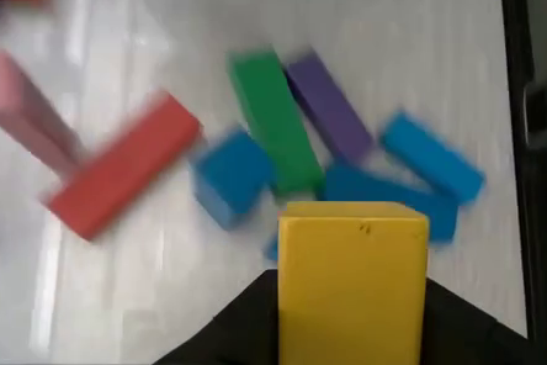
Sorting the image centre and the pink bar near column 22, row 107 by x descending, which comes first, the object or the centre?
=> The centre.
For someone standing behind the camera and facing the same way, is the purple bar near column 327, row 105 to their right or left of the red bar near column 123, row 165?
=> Right.
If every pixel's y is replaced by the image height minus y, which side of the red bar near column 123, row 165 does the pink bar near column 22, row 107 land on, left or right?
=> Left.
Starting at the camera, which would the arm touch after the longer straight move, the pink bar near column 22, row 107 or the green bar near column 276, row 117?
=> The green bar.
